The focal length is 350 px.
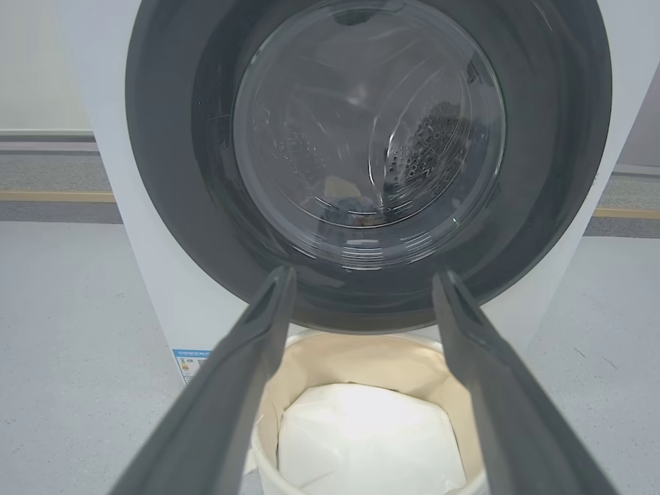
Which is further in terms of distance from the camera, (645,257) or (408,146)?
(645,257)

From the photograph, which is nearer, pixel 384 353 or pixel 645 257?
pixel 384 353

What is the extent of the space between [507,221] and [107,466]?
68.0 cm

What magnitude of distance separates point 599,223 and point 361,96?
1157 mm

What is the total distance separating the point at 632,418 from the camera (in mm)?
574

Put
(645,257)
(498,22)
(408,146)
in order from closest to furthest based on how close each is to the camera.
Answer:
(498,22)
(408,146)
(645,257)

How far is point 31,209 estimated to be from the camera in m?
1.14

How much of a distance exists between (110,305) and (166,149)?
2.108 feet

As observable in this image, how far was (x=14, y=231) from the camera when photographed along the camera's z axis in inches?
43.65

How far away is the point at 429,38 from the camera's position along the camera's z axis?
310 mm

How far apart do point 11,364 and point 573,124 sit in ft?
3.29

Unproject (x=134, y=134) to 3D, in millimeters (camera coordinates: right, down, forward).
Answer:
(-177, -103, 338)

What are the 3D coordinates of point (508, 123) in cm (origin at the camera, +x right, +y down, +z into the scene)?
(18.2, -12.7, 33.1)

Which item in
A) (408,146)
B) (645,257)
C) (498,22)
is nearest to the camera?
(498,22)

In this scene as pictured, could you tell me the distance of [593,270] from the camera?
943 mm

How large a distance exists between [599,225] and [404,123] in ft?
3.65

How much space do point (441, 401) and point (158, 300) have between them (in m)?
0.43

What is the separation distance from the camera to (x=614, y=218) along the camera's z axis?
42.32 inches

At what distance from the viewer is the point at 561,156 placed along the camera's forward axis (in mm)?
334

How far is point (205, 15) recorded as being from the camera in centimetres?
29.6

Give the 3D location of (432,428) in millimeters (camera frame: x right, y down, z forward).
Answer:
(147, 259, 486)

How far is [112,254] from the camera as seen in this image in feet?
3.34
